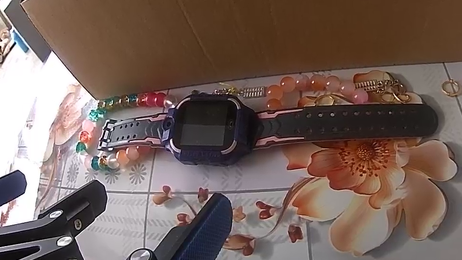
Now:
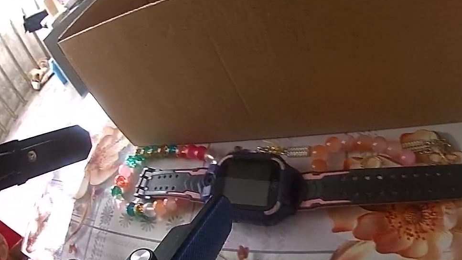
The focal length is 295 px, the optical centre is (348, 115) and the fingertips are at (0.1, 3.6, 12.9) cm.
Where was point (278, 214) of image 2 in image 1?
[235, 153]
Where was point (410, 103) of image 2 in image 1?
[364, 43]
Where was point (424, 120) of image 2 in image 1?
[378, 61]
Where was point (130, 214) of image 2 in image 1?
[94, 168]
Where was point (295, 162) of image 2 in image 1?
[251, 102]
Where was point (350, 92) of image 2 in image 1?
[305, 31]
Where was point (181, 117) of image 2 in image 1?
[141, 63]
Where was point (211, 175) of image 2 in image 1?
[170, 119]
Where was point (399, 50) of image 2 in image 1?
out of view
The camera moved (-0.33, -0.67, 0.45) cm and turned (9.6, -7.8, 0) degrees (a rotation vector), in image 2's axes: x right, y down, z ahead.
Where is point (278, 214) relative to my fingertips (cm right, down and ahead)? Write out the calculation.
Same point in image 1: (235, 153)
Lens distortion: too large to triangulate
Depth by eye ≈ 14.7 cm
Right of the camera ≈ -3.7 cm
Down from the camera ≈ 5.3 cm
Offset = (right, down, depth) - fingertips = (-3.7, 5.3, 14.7) - (0.1, 3.6, 12.9) = (-3.8, 1.7, 1.8) cm
Would the fingertips close on that exact spot? no
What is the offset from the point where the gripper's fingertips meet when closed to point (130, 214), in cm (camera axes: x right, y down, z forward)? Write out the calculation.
Same point in image 1: (94, 168)
Lens distortion: too large to triangulate
Depth by eye ≈ 15.5 cm
Right of the camera ≈ -15.3 cm
Down from the camera ≈ 6.9 cm
Offset = (right, down, depth) - fingertips = (-15.3, 6.9, 15.5) - (0.1, 3.6, 12.9) = (-15.4, 3.3, 2.6) cm
Would the fingertips close on that exact spot? no
